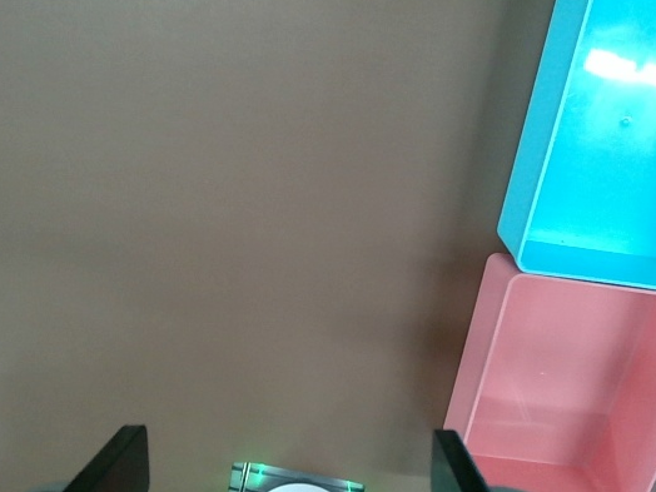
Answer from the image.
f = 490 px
Camera-to-point <546, 3> range?

0.512 meters.

At what distance from the camera does point <647, 102> appear?

Its depth is about 0.542 meters.

I want to know how far point <20, 294> is from the camera.

Roughly 0.617 meters.

How far away does point <244, 466> sit from the point where this was shot?

About 0.694 meters from the camera.

Can you tell me whether point <15, 58> or point <163, 466> is closer to the camera?

I'd say point <15, 58>.

What's the distance to point <371, 11> from the camera position?

It's about 0.517 meters away.

Taking depth into account, what's the distance between point <20, 294> and point <546, 3>?

Estimated: 0.709 meters.

